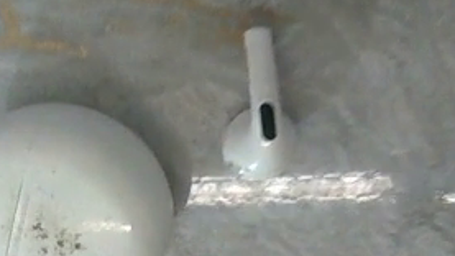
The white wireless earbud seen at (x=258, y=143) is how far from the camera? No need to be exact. Around 0.14 meters.
